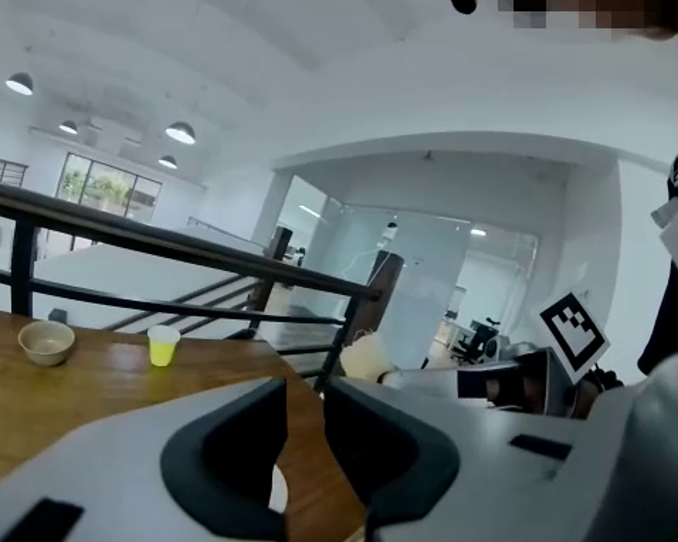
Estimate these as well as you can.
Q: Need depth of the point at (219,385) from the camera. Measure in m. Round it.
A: Around 0.4 m.
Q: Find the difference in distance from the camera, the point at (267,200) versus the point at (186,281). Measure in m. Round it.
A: By about 1.5 m.
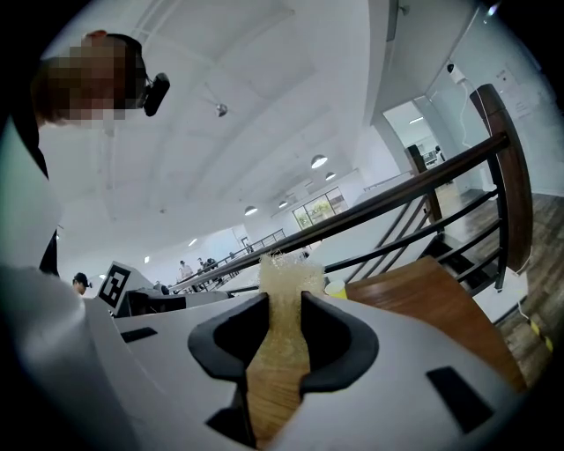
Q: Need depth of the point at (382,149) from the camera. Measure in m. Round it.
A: Around 2.4 m.
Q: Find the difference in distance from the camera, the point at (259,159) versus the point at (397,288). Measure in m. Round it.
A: By about 3.7 m.
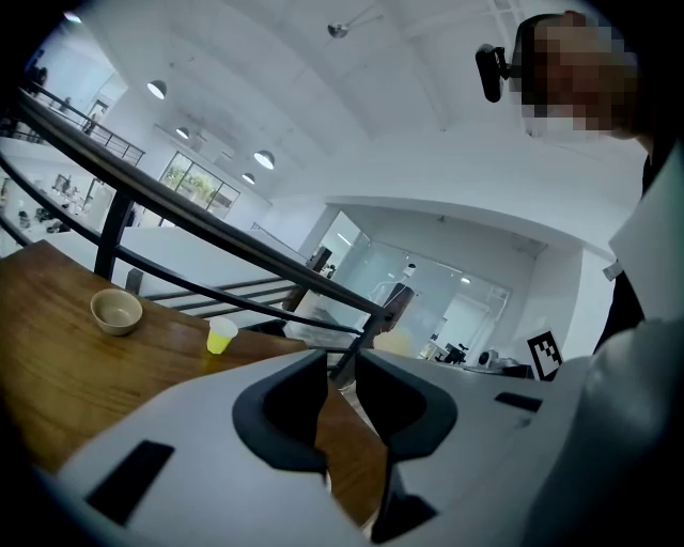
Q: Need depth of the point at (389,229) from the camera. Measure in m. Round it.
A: Around 4.1 m.
